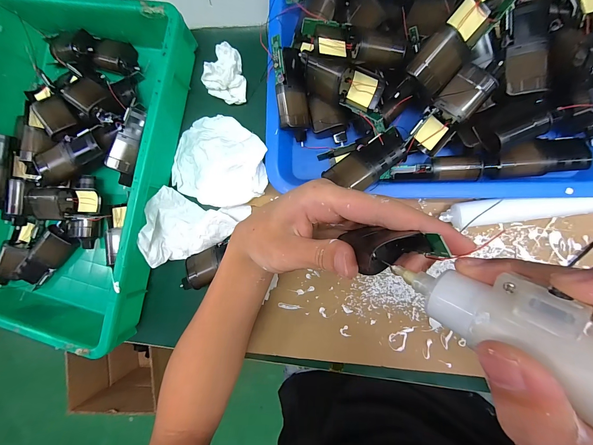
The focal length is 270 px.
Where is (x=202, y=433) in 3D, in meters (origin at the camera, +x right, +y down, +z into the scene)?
(-0.094, 0.212, 0.269)

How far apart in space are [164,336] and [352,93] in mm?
367

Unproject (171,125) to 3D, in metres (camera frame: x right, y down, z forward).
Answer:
(-0.144, -0.112, 0.309)

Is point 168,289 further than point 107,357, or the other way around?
point 107,357

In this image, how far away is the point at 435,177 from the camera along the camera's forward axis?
25.2 centimetres

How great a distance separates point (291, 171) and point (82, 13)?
300 millimetres

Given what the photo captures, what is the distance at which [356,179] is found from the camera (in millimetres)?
246

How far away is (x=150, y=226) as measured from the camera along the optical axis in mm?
290

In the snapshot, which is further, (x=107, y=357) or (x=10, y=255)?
(x=107, y=357)

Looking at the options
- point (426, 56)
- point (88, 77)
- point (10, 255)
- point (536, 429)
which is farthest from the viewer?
point (10, 255)

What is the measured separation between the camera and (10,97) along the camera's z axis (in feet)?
1.100

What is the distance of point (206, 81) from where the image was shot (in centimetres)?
30.2

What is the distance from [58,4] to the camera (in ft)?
0.994

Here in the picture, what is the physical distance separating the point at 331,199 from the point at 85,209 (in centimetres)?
32.1

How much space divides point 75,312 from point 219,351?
0.700ft

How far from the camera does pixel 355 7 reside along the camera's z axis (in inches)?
10.12

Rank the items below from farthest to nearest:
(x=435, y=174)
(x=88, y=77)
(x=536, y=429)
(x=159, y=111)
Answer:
(x=88, y=77), (x=159, y=111), (x=435, y=174), (x=536, y=429)

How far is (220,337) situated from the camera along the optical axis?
10.03 inches

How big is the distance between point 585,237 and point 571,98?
134 millimetres

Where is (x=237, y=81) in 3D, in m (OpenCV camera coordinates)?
(-0.069, -0.164, 0.313)

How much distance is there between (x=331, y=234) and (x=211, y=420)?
240 mm

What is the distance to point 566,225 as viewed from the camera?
10.51 inches

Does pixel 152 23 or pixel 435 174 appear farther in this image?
pixel 152 23
